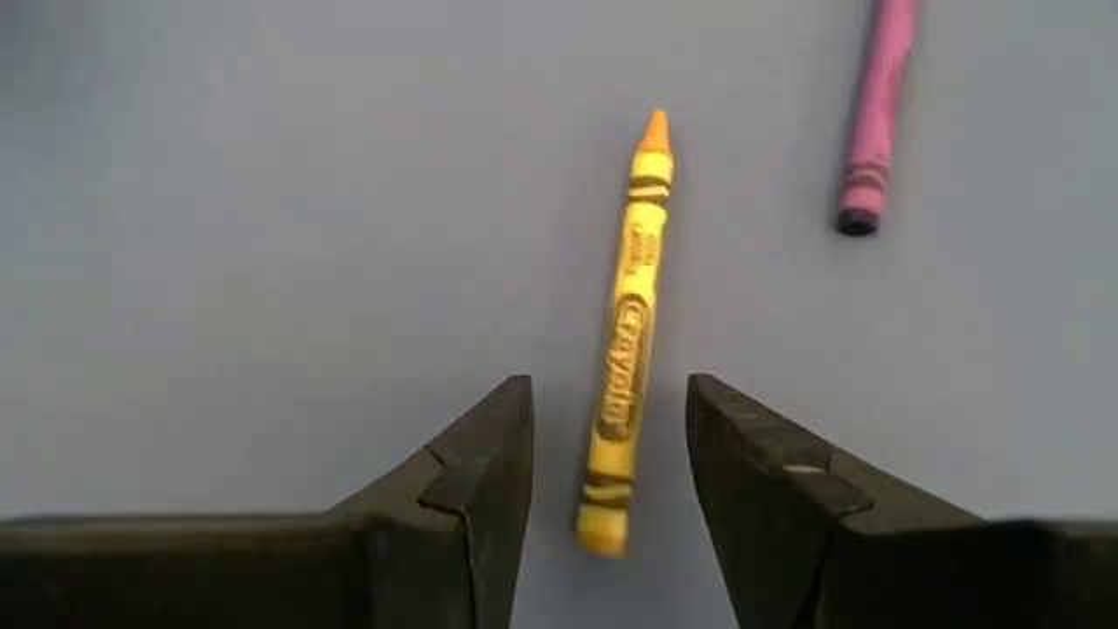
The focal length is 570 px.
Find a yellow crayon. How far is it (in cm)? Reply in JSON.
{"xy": [622, 380], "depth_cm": 11.1}
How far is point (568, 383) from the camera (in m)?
0.12
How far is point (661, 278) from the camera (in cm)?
12.4
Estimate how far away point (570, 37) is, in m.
0.14
